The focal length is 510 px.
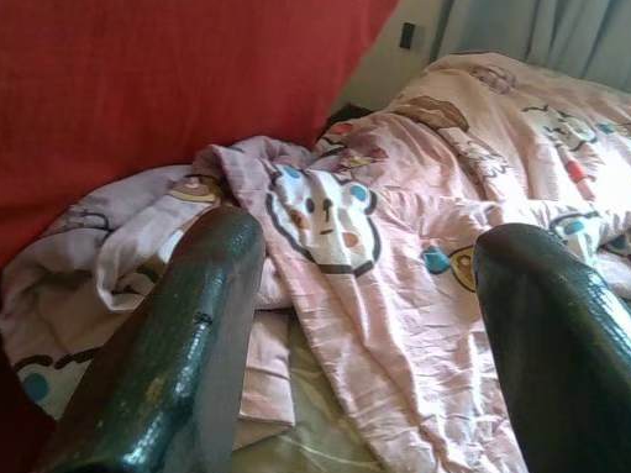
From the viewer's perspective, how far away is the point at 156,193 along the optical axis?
586 mm

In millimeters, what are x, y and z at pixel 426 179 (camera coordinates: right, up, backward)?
(188, 97, -839)

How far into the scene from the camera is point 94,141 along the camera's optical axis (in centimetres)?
50.3

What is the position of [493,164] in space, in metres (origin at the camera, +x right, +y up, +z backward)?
(0.315, 0.127, -0.869)

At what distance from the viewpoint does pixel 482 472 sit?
45.4 centimetres

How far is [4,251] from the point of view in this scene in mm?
504

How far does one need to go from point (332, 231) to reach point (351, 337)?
0.130 metres

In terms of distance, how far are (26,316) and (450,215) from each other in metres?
0.535

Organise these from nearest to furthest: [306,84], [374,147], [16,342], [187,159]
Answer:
[16,342], [187,159], [306,84], [374,147]

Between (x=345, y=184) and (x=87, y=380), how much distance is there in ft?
2.120

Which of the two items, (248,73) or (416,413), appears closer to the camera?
(416,413)

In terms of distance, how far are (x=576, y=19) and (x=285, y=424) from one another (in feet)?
4.763

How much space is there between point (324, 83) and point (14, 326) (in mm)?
560

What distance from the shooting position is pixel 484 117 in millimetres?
1079

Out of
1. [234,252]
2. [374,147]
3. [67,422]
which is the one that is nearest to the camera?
[67,422]

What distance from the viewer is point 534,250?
3.31 inches

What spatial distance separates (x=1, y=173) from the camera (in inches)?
17.05

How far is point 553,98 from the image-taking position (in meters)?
1.230

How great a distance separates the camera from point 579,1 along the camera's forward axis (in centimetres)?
135.6

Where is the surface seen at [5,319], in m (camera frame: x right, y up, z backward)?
(-0.314, -0.083, -0.514)

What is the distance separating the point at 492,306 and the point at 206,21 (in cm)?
48.9

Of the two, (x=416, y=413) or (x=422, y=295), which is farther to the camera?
(x=422, y=295)

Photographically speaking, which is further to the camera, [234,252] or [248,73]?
[248,73]
